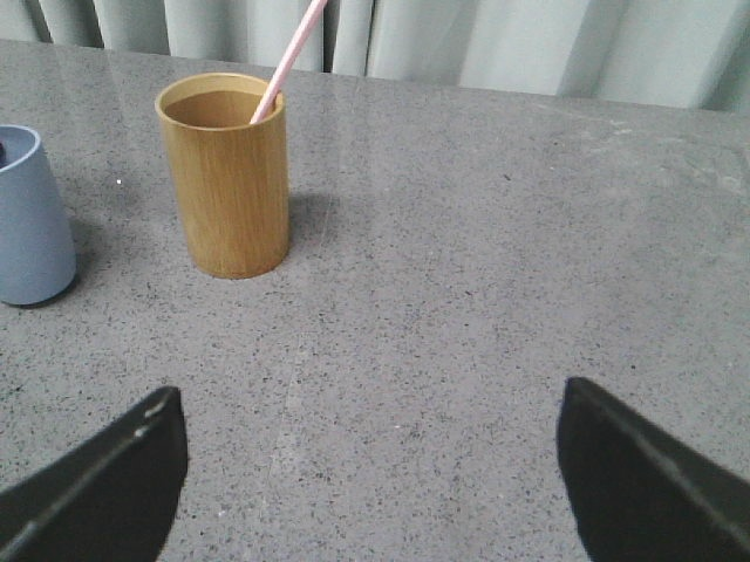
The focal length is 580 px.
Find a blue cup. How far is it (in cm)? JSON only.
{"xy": [38, 254], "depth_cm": 37.3}
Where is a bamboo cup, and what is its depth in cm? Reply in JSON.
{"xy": [227, 163], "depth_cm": 36.6}
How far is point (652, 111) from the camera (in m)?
0.69
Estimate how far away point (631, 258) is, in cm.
49.0
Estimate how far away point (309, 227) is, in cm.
49.1
